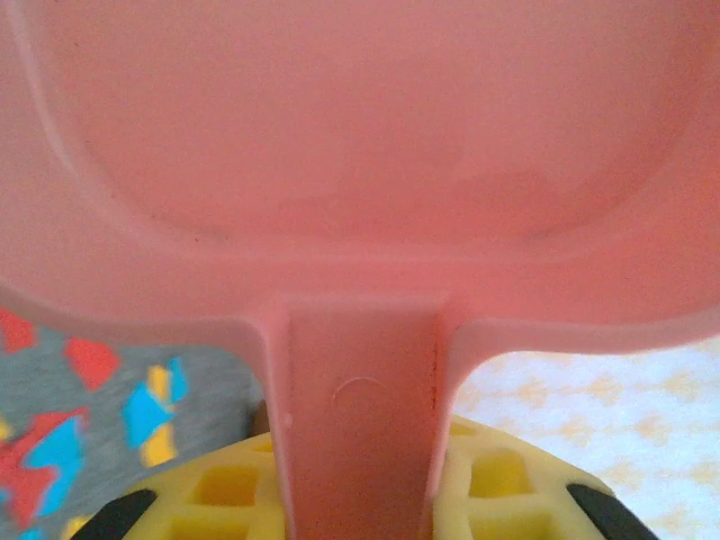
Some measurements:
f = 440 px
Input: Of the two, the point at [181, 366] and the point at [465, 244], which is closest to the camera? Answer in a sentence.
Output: Of the point at [181, 366] and the point at [465, 244], the shallower in depth is the point at [465, 244].
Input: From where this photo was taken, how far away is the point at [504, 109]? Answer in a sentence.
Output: From the lens, the point at [504, 109] is about 7.7 cm away.
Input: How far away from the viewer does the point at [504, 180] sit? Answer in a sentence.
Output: From the lens, the point at [504, 180] is about 8.0 cm away.
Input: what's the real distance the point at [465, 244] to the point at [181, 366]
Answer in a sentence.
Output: The distance of the point at [465, 244] from the point at [181, 366] is about 64.5 cm.
